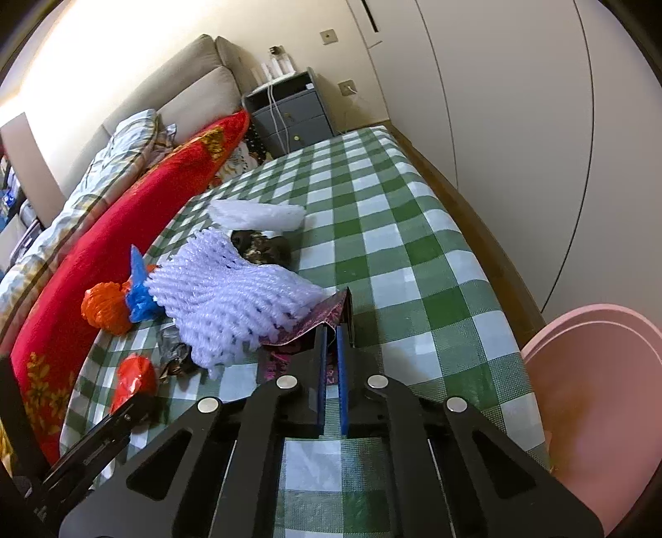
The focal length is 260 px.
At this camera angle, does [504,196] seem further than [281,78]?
No

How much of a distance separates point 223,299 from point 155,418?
0.14m

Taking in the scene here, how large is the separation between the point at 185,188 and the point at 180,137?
2.375ft

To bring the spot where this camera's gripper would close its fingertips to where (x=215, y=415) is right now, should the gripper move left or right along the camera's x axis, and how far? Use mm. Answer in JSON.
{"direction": "left", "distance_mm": 35}

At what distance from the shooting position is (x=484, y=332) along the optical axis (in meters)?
0.13

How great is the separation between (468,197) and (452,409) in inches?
26.14

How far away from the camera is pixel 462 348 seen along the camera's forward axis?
12.8 centimetres

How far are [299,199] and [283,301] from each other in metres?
0.21

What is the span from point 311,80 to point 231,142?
0.46 meters

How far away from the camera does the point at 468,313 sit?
141mm

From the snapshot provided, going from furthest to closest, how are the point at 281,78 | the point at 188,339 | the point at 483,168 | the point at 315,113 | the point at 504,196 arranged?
the point at 281,78
the point at 315,113
the point at 483,168
the point at 504,196
the point at 188,339

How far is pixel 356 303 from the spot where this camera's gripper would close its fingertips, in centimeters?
5.6

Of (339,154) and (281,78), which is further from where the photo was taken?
(281,78)

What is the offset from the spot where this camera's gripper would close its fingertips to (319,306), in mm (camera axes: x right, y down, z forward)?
(-8, -16, 23)

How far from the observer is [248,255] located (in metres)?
0.22

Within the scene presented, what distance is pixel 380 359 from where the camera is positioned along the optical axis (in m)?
0.14

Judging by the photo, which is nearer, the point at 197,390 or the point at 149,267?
the point at 197,390

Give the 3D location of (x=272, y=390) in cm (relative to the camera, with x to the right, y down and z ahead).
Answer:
(-1.8, 3.7, 7.2)

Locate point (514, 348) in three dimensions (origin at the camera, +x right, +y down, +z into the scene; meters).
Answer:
(0.106, 0.044, 0.115)

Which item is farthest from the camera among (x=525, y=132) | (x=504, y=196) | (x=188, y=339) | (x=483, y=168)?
(x=483, y=168)

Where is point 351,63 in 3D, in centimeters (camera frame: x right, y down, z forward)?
(10.8, -114.4, 105.3)

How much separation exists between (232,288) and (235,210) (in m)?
0.10

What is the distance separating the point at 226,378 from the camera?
0.557ft

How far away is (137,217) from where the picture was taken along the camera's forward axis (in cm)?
39.8

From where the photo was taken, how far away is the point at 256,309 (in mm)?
143

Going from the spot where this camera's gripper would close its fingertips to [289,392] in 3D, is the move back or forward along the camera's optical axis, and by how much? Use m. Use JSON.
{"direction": "back", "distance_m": 0.057}

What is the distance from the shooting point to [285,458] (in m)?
0.12
